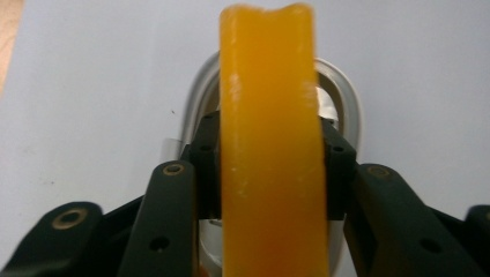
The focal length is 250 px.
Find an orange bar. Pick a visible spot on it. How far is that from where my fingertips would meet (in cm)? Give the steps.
Where the fingertips would meet: at (256, 127), depth ≈ 10.8 cm
Orange bar: at (273, 169), depth ≈ 7.6 cm
Forward = object depth - fingertip depth = 7.6 - 10.8 = -3.2 cm
Right of the fingertips ≈ 0.4 cm
Down from the fingertips ≈ 1.4 cm
Distance = sqrt(forward^2 + right^2 + down^2) = sqrt((-3.2)^2 + 0.4^2 + 1.4^2) = 3.5 cm
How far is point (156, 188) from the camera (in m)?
0.067
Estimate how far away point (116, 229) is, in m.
0.067
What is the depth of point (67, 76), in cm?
18.7
